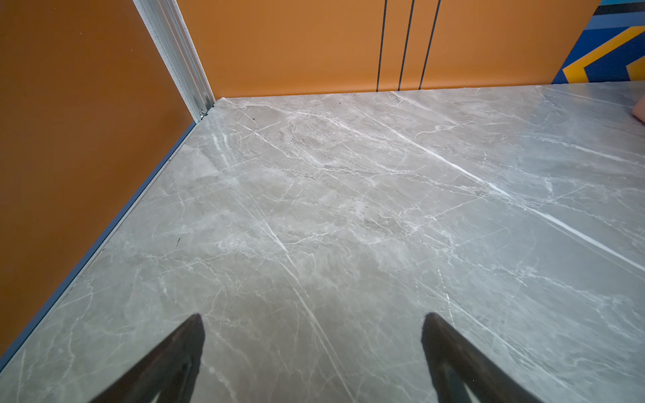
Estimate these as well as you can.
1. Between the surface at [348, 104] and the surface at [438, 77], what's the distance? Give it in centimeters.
It's about 17.0 centimeters.
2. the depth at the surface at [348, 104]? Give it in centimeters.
35.5 centimeters or so.
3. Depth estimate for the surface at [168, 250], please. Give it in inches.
Somewhere near 8.5 inches.
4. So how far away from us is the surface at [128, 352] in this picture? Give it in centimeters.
It's roughly 16.3 centimeters from the lens.
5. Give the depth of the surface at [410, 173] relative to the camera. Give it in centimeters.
24.7 centimeters, roughly.
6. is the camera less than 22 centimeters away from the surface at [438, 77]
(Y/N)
N
